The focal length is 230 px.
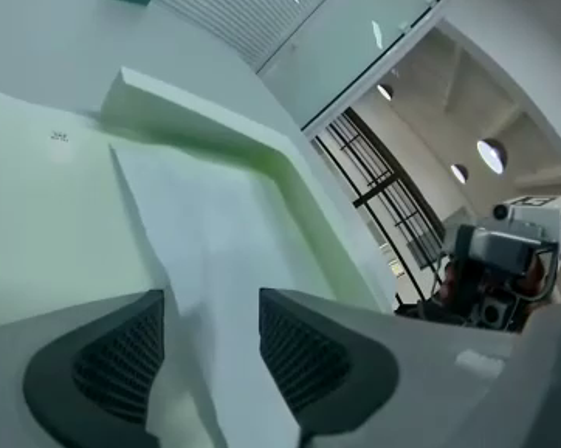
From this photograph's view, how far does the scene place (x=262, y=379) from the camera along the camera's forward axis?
159mm

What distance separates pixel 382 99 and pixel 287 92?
5.376 m

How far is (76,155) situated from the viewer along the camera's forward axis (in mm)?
117

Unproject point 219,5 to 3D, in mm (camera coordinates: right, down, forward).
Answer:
(-187, -824, 630)

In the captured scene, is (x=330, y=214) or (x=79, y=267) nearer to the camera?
(x=79, y=267)

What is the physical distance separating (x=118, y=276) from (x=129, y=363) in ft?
0.205

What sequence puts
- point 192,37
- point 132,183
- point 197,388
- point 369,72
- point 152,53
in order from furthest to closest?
point 369,72
point 192,37
point 152,53
point 132,183
point 197,388

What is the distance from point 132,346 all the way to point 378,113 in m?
6.824

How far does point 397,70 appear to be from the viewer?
4320mm

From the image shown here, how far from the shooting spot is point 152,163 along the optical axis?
6.80 inches

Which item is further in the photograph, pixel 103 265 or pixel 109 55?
pixel 109 55

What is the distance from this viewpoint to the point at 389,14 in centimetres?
127.3

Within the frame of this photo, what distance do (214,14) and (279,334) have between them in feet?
3.412

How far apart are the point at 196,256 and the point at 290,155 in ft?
0.537

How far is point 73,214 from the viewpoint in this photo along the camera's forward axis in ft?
0.340

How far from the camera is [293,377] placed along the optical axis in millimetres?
90

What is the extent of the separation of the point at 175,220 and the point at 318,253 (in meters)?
0.150

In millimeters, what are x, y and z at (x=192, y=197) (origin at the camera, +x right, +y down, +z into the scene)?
(-75, -22, 192)

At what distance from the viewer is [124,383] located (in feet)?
0.218

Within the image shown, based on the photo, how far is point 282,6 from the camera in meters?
0.779

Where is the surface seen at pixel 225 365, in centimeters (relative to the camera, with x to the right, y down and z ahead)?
(-3.1, 9.3, 14.3)

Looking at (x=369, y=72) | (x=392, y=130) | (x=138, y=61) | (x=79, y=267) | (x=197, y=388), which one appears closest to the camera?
(x=79, y=267)

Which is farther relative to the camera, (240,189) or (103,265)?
(240,189)
